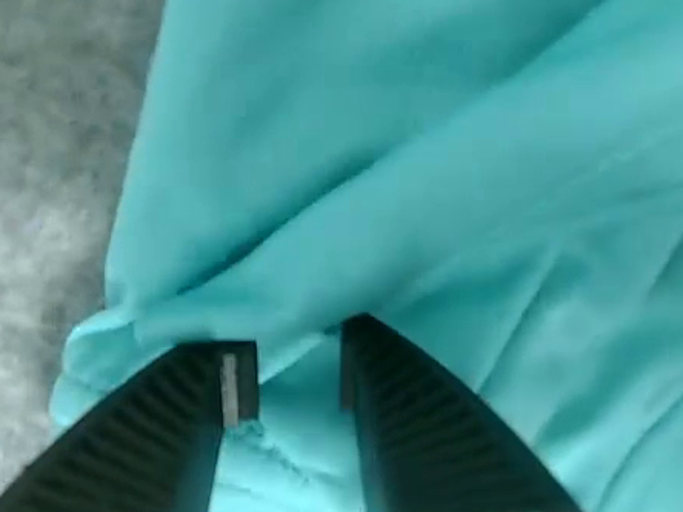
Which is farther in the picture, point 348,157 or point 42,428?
point 42,428

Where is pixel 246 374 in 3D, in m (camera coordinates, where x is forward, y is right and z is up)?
(0.121, -0.016, -0.021)

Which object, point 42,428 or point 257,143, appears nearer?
point 257,143

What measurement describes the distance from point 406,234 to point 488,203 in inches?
0.59

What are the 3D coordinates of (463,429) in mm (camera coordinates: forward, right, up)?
(100, 17, -24)

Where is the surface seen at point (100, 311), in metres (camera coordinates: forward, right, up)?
(0.143, -0.050, -0.012)

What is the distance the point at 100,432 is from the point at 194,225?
0.04 m

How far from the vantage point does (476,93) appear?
121 mm

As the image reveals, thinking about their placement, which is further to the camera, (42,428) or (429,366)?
(42,428)

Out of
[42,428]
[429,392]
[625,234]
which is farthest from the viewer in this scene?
[42,428]

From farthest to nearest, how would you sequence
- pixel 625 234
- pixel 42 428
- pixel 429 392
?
pixel 42 428
pixel 625 234
pixel 429 392

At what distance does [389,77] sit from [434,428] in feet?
0.19

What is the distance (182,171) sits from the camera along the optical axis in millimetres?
119

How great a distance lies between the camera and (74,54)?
122 millimetres

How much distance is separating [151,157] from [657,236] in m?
0.09

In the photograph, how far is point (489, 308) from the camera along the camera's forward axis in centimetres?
13.4

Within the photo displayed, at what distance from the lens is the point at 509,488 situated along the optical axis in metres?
0.09

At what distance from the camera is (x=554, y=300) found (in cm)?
13.5

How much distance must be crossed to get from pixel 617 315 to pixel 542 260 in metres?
0.02

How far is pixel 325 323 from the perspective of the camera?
128mm

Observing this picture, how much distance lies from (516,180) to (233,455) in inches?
2.86

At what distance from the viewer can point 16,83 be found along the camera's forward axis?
124 mm

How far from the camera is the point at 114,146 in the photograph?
12.9 centimetres
